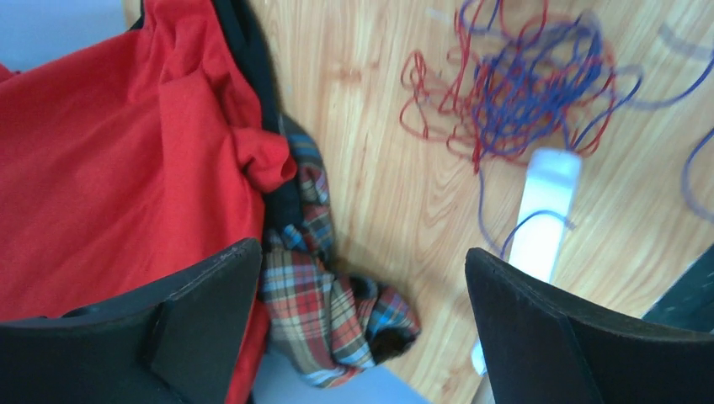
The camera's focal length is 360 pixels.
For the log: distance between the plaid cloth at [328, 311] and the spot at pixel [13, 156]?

33.1cm

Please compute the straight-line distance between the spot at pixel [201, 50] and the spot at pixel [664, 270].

45.7cm

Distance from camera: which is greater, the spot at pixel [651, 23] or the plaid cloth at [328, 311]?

The plaid cloth at [328, 311]

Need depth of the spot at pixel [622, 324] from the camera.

7.2cm

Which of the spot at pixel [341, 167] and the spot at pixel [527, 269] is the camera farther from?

The spot at pixel [341, 167]

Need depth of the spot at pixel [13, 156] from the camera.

33.8cm

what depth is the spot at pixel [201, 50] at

39.4cm

